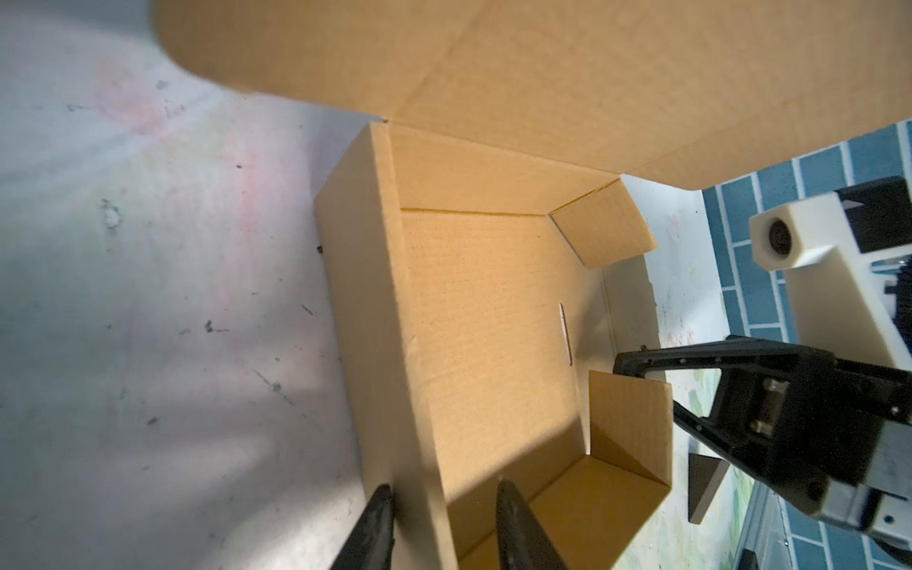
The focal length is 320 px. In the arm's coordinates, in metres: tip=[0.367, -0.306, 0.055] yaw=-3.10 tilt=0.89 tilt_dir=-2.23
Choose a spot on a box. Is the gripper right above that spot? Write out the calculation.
Box: pixel (479, 218)
Where the gripper would land: (385, 458)
Error right in the picture ≈ 0.049 m
Error up in the picture ≈ 0.104 m
Picture right, in the arm's axes = (cos(yaw), sin(yaw)) = (cos(-3.10), sin(-3.10)) = (-0.999, -0.042)
Picture up, in the arm's axes = (-sin(yaw), cos(yaw)) = (0.042, -0.999)
Move = error right × picture right + error up × picture up = 0.049 × (-0.999, -0.042) + 0.104 × (0.042, -0.999) = (-0.045, -0.106) m
New position = tip + move = (0.367, -0.306) + (-0.045, -0.106) = (0.322, -0.412) m
Distance to move = √((-0.045)² + (-0.106)²) = 0.115 m
Lined up (within 0.02 m)? 0.115 ≥ 0.02, so no
